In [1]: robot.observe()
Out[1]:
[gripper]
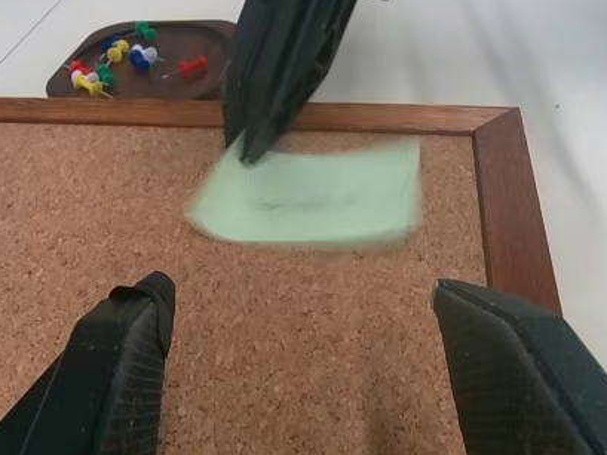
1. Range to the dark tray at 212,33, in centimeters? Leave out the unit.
31.2
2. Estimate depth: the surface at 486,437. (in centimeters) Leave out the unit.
8.8
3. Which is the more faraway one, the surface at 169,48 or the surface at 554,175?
surface at 169,48
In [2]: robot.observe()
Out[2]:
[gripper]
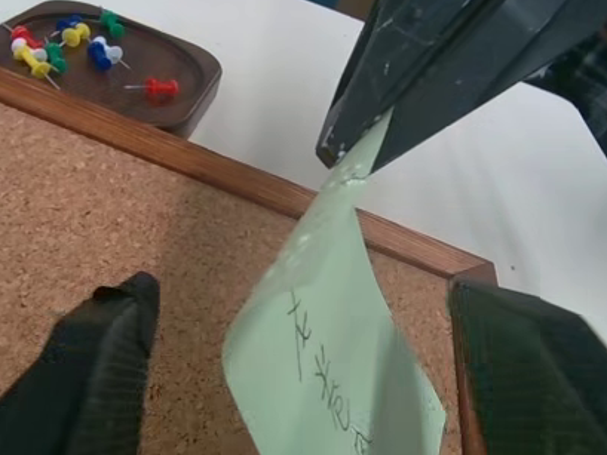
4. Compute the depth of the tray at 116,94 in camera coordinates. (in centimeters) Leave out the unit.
22.6
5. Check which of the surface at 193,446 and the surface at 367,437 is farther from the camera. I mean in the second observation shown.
surface at 193,446
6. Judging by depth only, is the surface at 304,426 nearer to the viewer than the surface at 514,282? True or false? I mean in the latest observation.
true
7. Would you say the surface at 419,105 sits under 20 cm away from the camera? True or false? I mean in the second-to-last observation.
false
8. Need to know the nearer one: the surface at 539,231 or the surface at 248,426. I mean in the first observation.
surface at 248,426
